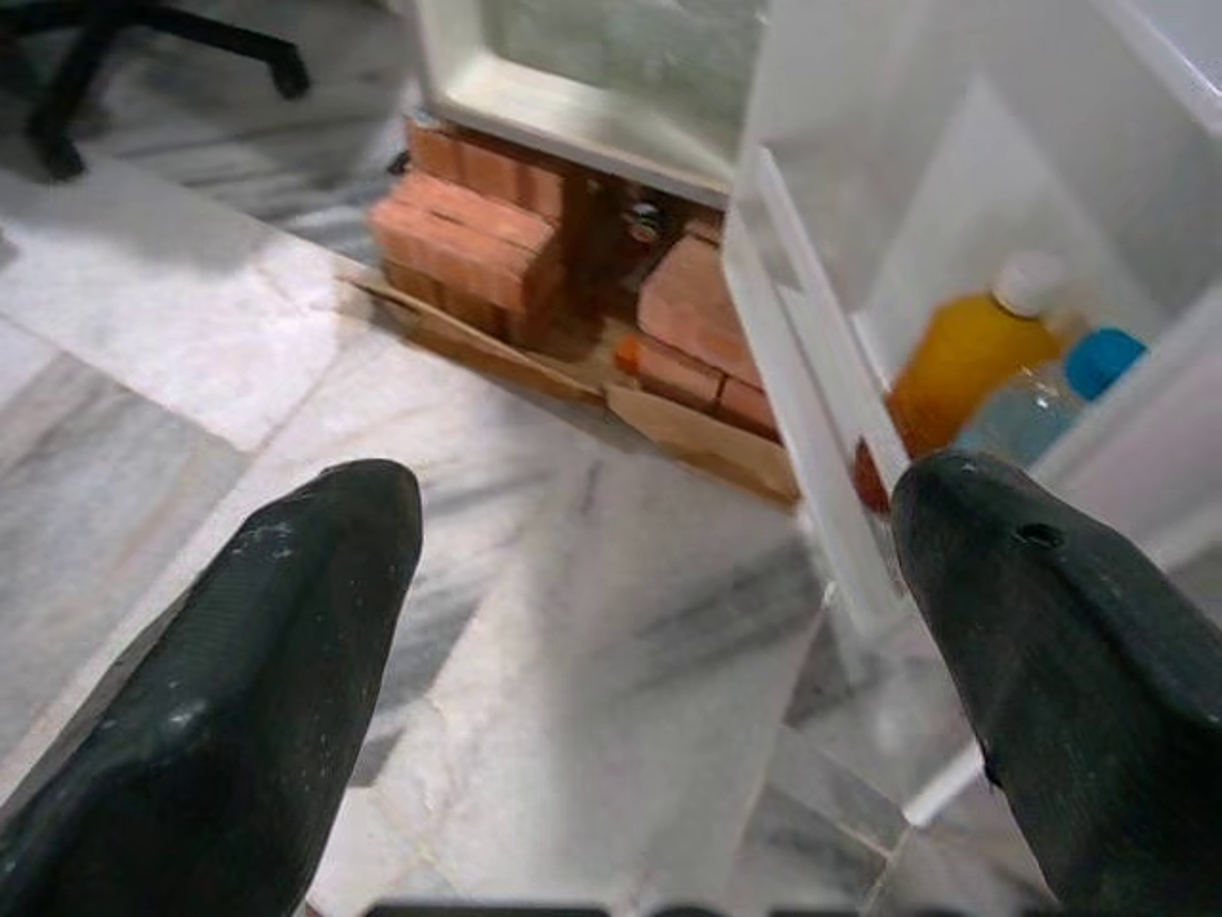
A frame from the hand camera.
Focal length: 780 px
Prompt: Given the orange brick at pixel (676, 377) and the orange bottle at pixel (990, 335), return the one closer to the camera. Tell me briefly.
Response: The orange bottle sits closer.

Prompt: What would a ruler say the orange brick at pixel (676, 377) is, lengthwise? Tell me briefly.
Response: It comes to about 8.9 centimeters.

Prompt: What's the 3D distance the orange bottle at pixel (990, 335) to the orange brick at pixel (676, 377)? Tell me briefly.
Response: I get 45.5 centimeters.

